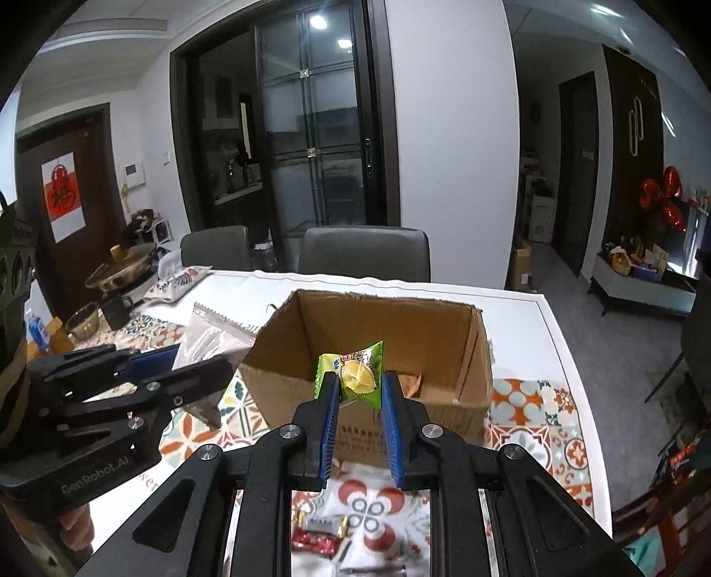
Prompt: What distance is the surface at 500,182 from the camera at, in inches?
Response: ~43.6 inches

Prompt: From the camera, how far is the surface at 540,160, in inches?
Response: ~105.4 inches

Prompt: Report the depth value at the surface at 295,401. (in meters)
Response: ~0.241 meters

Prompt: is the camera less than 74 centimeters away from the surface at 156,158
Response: no

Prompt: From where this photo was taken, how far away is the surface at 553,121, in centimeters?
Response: ~214.9 centimeters

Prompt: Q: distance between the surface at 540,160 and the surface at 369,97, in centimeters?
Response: ~296.0 centimeters

